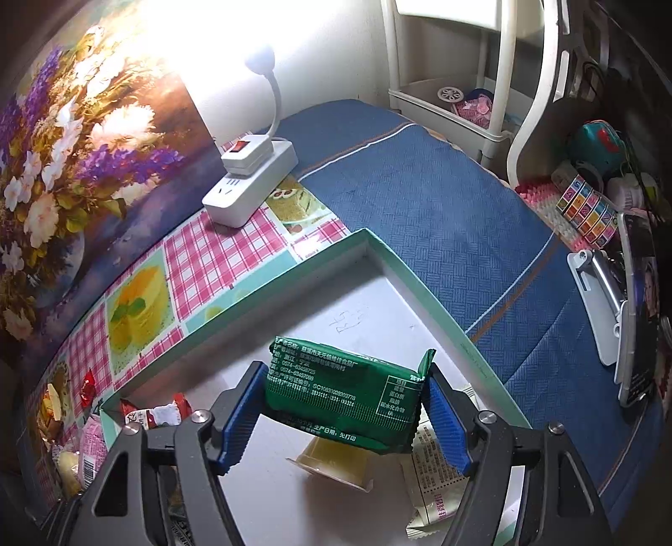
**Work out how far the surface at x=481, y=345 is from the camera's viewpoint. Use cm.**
16.1 cm

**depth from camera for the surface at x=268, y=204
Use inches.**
9.8 in

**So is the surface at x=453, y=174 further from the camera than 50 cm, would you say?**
nope

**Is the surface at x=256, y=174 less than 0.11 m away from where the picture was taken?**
nope

